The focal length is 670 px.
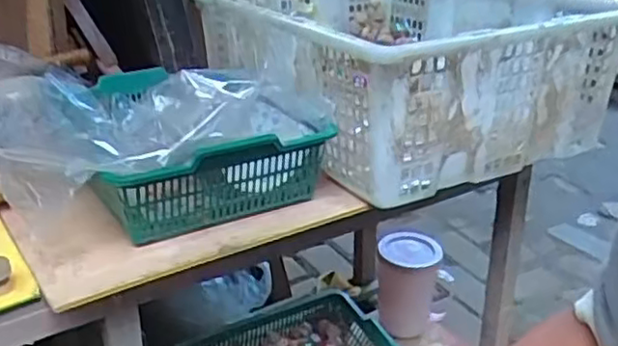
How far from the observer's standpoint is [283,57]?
0.720 m

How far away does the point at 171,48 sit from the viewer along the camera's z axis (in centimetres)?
91.7

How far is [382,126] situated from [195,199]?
0.185 m

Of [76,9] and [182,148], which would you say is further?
[76,9]

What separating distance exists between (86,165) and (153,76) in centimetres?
28.8

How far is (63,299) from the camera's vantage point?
515 mm

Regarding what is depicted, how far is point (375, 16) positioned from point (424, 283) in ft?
1.445

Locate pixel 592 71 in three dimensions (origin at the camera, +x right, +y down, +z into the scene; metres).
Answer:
(0.303, -0.109, 0.729)

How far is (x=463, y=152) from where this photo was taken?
0.681 meters

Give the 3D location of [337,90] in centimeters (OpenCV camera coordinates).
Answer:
(2.8, -8.2, 65.9)

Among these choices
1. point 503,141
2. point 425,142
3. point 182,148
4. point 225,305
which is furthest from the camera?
point 225,305

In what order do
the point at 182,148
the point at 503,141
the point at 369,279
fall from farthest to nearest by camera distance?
the point at 369,279 → the point at 503,141 → the point at 182,148

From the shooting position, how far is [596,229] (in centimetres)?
185.0

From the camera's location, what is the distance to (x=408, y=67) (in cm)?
58.3

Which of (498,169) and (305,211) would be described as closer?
(305,211)

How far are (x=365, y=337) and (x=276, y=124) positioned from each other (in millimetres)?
410

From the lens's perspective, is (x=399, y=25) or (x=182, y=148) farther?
(x=399, y=25)

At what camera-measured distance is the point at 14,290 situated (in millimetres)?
536

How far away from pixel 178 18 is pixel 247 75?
23.0 centimetres

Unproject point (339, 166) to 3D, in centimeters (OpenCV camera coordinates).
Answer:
(3.2, -0.7, 70.2)

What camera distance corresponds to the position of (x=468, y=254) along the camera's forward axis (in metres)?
1.719

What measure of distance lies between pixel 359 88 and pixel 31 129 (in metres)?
0.320

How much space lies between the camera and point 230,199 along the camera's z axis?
2.026 ft
